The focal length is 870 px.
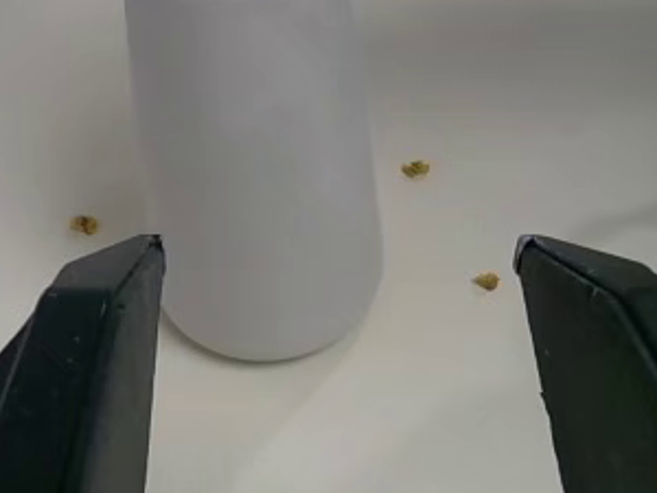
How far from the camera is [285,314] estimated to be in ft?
0.786

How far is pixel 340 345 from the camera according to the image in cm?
26.6

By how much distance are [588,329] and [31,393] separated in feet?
0.170

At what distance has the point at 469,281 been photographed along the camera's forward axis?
283 mm

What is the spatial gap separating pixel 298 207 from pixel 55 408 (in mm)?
158

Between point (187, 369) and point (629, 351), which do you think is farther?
point (187, 369)

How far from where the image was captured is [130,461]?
3.11 inches

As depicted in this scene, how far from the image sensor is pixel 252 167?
208 mm

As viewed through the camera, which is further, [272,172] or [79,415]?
[272,172]

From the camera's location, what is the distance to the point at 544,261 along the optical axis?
99mm

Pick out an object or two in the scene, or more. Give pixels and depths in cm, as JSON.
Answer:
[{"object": "tapered vase", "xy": [255, 115], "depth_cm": 20.0}]

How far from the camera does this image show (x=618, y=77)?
13.89 inches

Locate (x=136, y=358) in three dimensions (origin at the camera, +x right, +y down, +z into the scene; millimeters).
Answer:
(-19, 11, 84)

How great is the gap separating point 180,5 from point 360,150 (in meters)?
0.072

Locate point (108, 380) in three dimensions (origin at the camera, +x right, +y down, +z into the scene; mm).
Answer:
(-18, 11, 70)

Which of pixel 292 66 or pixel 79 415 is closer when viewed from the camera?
pixel 79 415

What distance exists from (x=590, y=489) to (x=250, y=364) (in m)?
0.182

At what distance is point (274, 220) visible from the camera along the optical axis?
0.719ft
